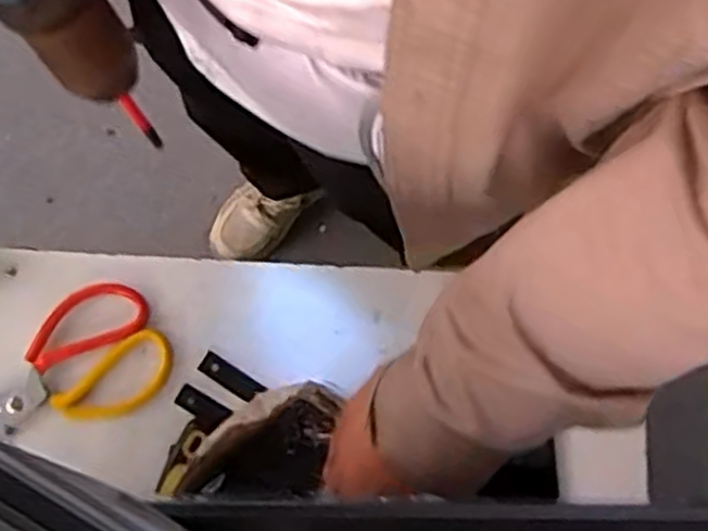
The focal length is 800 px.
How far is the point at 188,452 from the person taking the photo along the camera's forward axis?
0.62 meters

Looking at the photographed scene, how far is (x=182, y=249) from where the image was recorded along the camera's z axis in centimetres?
127.7

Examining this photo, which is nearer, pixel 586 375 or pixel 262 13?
pixel 262 13

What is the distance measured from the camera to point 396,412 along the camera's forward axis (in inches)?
17.03

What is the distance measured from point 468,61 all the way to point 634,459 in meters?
0.46

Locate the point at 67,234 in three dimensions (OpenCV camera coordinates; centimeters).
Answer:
(-46.1, -5.1, 128.5)

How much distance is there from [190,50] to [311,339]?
0.27 m

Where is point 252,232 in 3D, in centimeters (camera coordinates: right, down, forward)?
(-16.1, -5.1, 126.8)

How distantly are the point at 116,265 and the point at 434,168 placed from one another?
0.36m

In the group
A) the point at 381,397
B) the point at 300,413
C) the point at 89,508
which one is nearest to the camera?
the point at 89,508

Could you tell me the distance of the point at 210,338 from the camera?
660mm

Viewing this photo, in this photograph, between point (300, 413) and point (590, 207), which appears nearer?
point (590, 207)

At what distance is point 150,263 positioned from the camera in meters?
0.67

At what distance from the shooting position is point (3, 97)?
1.34m

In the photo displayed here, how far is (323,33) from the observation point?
0.34 m

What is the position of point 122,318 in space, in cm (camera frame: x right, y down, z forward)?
(-19.0, 4.4, 65.5)

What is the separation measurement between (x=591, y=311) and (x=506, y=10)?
0.478 feet

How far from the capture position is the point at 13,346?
2.125 ft

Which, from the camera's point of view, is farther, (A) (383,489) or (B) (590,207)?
(A) (383,489)

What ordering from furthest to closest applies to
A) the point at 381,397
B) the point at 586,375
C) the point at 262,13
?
the point at 381,397 → the point at 586,375 → the point at 262,13

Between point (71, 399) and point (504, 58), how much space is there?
1.606ft

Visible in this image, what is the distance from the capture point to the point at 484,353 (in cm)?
38.6
